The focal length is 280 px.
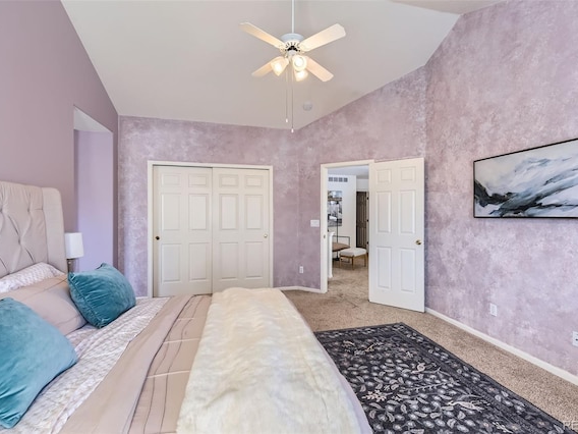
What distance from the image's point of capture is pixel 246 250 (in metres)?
4.45

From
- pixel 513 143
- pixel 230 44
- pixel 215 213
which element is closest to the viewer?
pixel 513 143

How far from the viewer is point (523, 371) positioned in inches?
83.0

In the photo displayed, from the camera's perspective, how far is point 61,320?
1.50 meters

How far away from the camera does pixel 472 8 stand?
8.91 ft

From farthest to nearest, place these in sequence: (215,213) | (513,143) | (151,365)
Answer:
(215,213) → (513,143) → (151,365)

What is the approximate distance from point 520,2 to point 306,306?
3.79 metres

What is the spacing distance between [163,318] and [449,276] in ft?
9.86

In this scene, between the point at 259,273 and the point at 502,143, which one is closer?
the point at 502,143

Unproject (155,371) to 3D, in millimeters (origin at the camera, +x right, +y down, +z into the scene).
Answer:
(-544, 631, 1167)

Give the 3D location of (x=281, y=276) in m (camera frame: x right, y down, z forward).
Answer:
(-0.11, 0.96, 4.50)

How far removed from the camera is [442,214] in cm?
327

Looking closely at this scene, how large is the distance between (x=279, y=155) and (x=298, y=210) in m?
0.94

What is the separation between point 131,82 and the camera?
11.3 feet

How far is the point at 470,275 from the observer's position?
2.87m

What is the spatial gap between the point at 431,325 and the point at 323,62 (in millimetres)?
3290

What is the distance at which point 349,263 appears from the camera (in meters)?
6.73

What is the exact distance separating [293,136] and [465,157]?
8.23 feet

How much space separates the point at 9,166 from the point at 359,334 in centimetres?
314

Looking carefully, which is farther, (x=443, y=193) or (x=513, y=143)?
(x=443, y=193)

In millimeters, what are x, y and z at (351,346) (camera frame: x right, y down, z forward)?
(583, 1202, 2544)

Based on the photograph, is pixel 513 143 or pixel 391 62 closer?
pixel 513 143

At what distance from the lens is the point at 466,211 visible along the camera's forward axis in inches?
115
